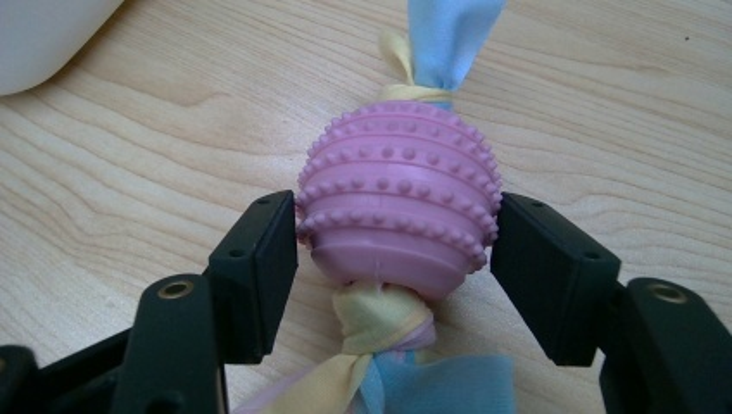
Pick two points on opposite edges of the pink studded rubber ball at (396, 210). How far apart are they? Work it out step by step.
Physical size: about 4.1 cm
Edges: (383, 281), (418, 102)
Size in pixels = sqrt((418 - 383)^2 + (281 - 102)^2) = 182 px
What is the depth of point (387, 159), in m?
0.079
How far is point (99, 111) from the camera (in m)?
0.156
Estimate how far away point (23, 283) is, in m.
0.131
